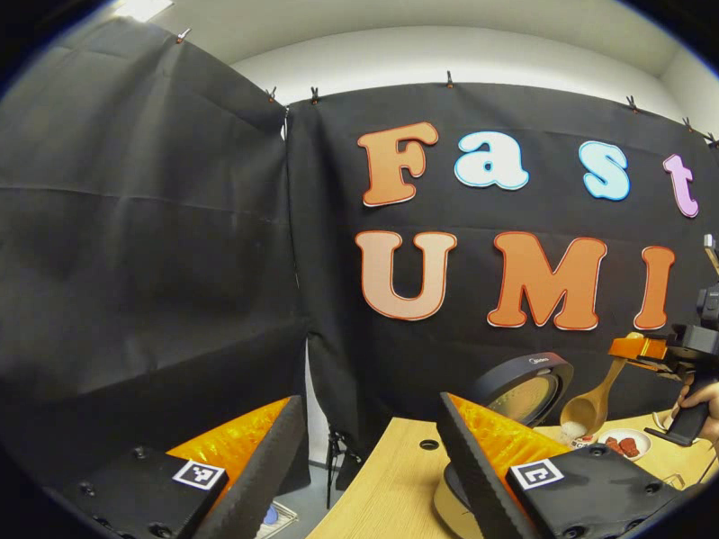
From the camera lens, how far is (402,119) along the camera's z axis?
0.891 m

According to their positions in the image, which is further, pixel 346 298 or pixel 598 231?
pixel 346 298

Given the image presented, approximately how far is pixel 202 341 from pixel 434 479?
69.6 centimetres

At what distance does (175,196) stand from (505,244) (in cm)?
88.7

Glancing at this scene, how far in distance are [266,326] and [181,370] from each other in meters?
0.352

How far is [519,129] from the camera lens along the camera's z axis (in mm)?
743

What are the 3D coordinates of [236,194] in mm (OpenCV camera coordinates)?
(-364, -252, 769)

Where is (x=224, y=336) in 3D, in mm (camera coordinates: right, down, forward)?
(-352, 193, 670)

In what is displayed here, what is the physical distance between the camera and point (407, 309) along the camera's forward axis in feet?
2.971

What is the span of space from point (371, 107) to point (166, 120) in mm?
729

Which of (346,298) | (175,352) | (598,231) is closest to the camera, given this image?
(175,352)

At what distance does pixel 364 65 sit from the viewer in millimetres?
946

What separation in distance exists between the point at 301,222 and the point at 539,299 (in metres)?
0.857

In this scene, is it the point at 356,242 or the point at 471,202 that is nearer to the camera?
the point at 471,202

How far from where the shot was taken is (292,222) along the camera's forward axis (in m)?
1.046

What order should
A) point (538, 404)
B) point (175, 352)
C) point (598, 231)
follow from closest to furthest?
point (538, 404), point (175, 352), point (598, 231)

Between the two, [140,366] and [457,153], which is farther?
[457,153]

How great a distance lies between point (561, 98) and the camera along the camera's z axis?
0.669 metres

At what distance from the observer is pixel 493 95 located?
0.768 metres

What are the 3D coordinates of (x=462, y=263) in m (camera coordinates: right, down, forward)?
(0.309, -0.023, 0.819)

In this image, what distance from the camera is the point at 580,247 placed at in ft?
2.217

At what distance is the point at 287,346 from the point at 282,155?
0.812 m

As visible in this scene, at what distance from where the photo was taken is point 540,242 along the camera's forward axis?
0.726m
